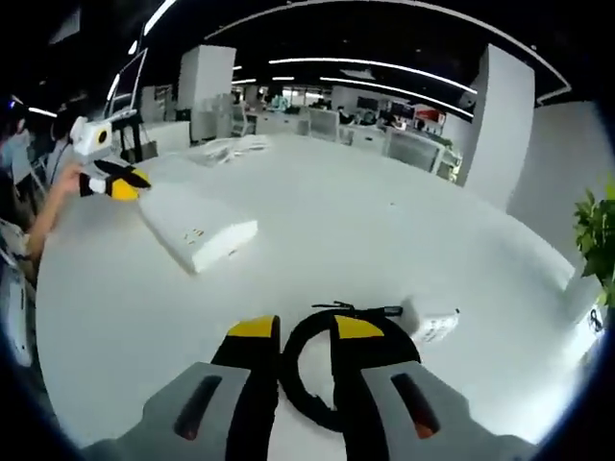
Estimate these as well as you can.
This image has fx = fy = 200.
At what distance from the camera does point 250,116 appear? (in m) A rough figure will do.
It's roughly 2.8m from the lens.
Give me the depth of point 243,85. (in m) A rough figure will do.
It's about 4.2m away.
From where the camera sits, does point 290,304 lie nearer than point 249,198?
yes
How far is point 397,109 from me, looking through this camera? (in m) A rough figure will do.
Its depth is about 4.0m.
